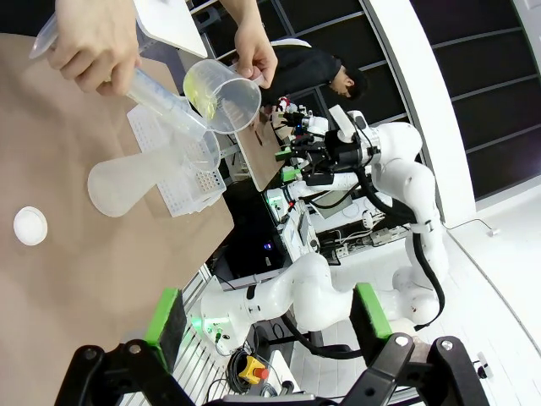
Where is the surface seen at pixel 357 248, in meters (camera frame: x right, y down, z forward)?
(1.449, 0.655, 4.879)

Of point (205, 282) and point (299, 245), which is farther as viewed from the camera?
point (299, 245)

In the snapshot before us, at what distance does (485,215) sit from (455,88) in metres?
2.019

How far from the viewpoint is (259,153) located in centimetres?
211.2

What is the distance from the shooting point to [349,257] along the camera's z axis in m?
4.934

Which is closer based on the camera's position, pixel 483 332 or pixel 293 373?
pixel 483 332

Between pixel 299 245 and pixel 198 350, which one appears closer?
pixel 198 350

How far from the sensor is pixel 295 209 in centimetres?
242.8

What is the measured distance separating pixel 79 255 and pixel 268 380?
87.0 centimetres

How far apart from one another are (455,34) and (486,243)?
312.5cm

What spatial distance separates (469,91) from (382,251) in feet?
9.633

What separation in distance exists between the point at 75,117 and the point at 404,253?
4631 mm

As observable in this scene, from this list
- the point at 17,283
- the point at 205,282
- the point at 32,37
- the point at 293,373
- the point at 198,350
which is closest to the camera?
the point at 17,283

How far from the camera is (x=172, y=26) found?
105.1 cm

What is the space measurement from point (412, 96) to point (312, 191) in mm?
3151

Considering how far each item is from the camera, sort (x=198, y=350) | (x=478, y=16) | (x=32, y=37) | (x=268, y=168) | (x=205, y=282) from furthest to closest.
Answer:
(x=478, y=16), (x=268, y=168), (x=205, y=282), (x=198, y=350), (x=32, y=37)

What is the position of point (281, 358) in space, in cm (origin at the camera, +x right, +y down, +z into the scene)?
(5.0, 62.6, 117.7)

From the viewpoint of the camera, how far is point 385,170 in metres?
0.653

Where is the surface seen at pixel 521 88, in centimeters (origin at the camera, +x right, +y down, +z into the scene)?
(412.5, -195.9, 346.2)

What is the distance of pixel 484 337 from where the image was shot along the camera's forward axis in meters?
2.182

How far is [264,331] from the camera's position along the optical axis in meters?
2.930

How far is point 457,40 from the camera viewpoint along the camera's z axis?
3.521 m

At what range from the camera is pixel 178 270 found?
0.647 meters
